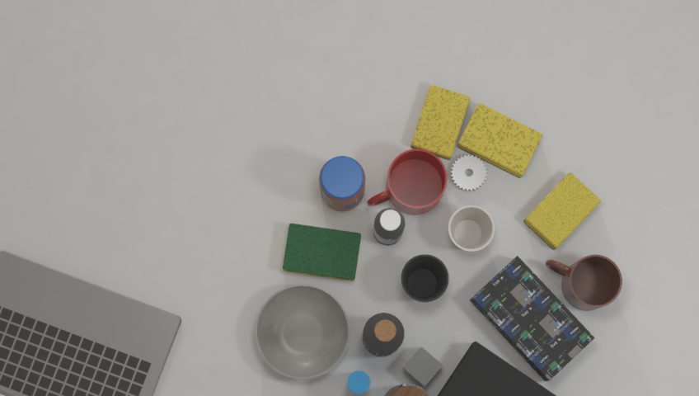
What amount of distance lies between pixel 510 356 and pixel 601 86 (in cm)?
44.8

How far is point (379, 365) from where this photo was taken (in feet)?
7.774

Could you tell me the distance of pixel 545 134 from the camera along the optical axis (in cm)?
241.7

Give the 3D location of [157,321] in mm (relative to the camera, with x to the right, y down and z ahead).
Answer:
(-294, 189, 2366)

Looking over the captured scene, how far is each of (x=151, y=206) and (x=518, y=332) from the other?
1.963ft

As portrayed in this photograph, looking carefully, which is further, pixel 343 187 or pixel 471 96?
pixel 471 96

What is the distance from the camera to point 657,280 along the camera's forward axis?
2388 millimetres

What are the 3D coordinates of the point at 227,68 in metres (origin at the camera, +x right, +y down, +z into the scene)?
(-0.191, -0.204, 2.430)

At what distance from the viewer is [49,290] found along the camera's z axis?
2.372 metres

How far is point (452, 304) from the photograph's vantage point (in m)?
2.382

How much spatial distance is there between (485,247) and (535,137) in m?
0.186

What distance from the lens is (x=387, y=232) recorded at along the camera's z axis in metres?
2.273

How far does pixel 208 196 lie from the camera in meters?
2.403

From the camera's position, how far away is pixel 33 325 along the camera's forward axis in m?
2.364

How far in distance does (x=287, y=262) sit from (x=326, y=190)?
0.156 m
